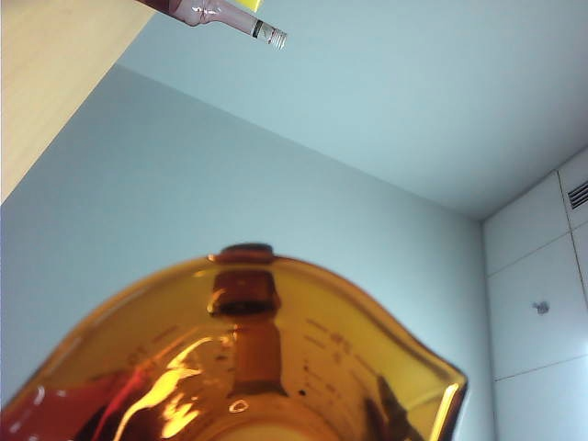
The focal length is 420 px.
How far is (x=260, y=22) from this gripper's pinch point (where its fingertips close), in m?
0.74

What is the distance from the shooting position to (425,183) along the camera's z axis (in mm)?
2669

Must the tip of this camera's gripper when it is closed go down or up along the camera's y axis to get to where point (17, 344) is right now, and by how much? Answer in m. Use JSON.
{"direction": "down", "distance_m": 0.411}

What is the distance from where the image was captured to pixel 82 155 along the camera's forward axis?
6.672 ft

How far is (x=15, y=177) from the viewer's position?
0.62 meters

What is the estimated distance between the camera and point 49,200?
184.8 cm

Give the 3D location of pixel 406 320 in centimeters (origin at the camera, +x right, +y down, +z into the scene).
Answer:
(56.6, 53.4, 221.1)

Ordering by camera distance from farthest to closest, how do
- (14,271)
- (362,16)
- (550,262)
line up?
(550,262) → (362,16) → (14,271)

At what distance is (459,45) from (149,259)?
67.74 inches

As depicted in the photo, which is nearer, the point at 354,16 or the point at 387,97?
the point at 354,16

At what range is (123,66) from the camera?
2.44 m

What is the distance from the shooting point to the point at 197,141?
92.34 inches

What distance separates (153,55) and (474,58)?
1680 millimetres

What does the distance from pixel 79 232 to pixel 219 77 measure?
1130 millimetres

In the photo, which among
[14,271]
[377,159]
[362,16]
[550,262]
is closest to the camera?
[14,271]

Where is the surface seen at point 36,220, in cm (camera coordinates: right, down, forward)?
(-111.5, 0.4, 178.1)

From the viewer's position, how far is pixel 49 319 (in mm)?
1586

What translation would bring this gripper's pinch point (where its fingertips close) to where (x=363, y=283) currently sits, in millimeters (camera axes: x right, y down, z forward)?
(352, 307, 2138)

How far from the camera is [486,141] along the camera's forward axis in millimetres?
2334

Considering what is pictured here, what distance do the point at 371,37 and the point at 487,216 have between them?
147.8cm

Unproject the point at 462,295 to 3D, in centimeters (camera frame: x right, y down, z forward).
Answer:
(95.6, 44.7, 245.6)

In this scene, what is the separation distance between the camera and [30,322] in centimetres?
155.5

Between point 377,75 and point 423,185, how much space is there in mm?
844

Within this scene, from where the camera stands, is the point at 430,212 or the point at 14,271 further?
the point at 430,212

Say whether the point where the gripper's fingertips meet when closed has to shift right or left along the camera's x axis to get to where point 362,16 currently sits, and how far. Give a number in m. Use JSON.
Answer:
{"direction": "right", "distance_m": 0.300}

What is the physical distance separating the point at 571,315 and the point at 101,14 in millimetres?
2248

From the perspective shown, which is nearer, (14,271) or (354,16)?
(14,271)
